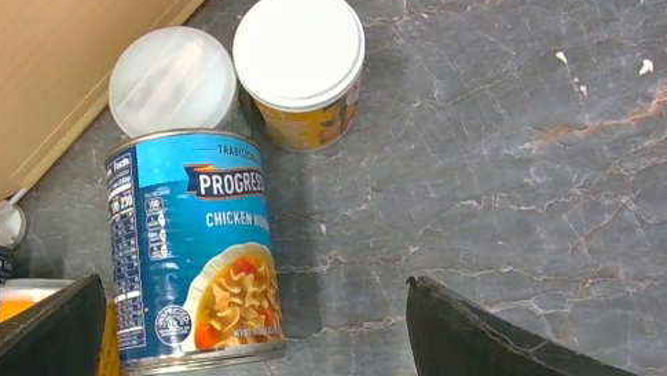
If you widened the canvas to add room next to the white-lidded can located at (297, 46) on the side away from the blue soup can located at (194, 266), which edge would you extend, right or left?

right

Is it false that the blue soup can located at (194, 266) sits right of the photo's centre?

yes

